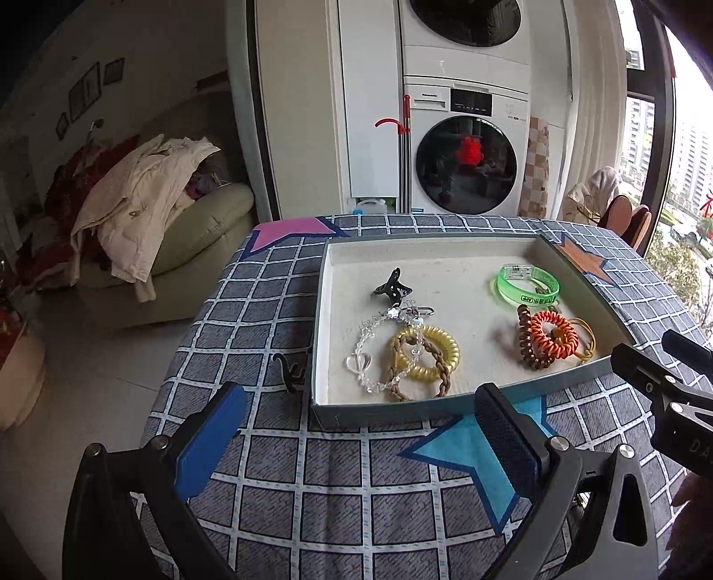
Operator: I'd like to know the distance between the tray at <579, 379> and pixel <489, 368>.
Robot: 8.7 centimeters
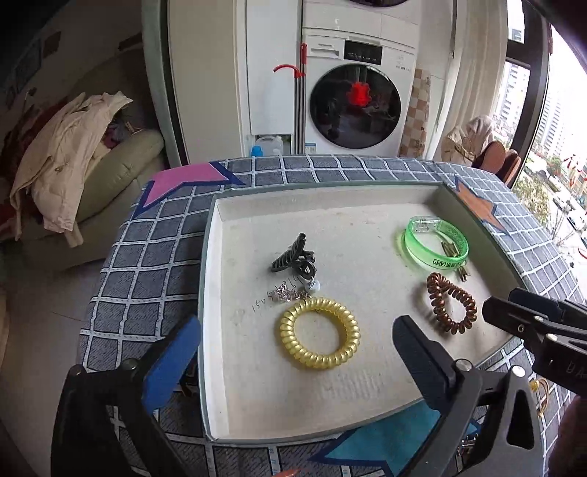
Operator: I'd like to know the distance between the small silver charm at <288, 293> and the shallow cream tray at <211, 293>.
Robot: 6.1 centimeters
